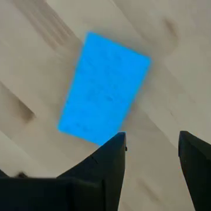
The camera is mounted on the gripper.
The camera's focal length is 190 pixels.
the flat light-blue rectangular sponge at [103, 88] horizontal side vs hand: left
the flat light-blue rectangular sponge at [103, 88] forward separation from the fingertips along the gripper's pointing direction: 74 mm
